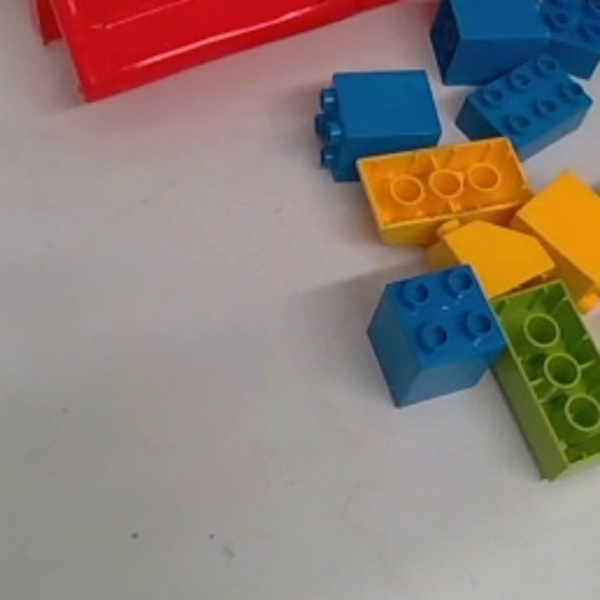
(1) Width of the small blue plastic brick seen at (x=436, y=336) please.
A: 1.1 centimeters B: 1.8 centimeters C: 4.3 centimeters D: 2.8 centimeters
Solution: C
